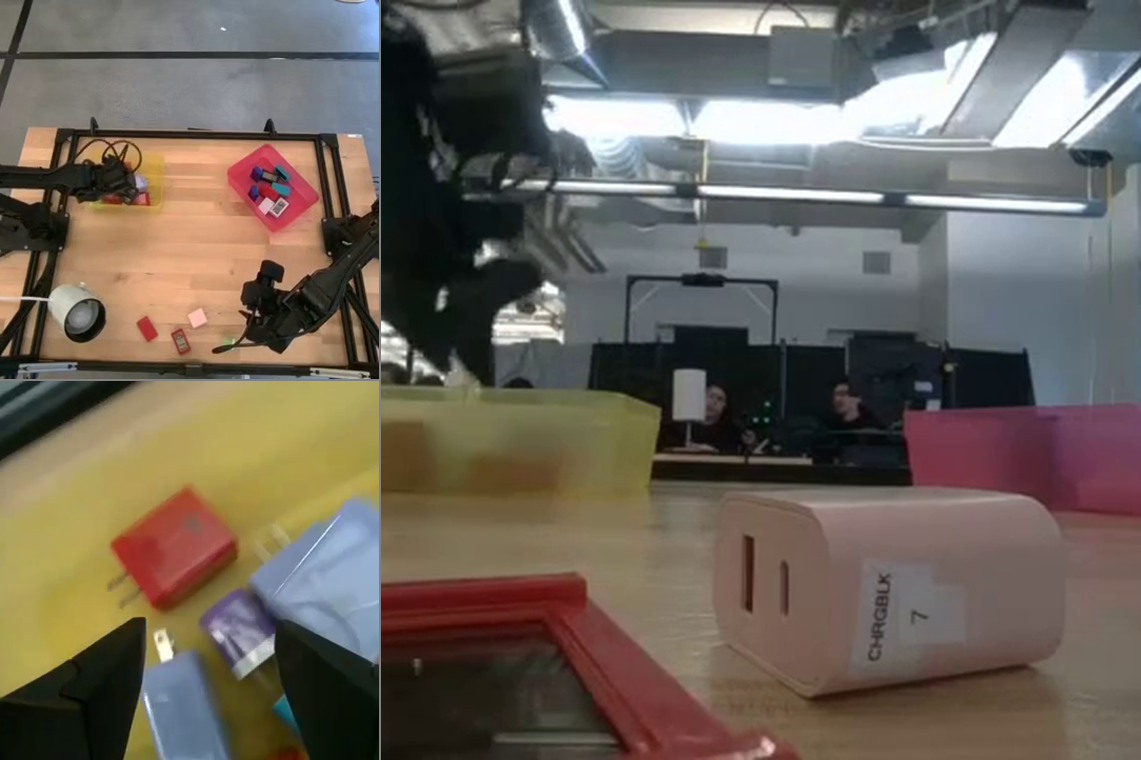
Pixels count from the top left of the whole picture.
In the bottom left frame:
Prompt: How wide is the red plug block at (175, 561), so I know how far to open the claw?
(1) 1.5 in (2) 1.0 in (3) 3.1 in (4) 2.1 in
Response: 4

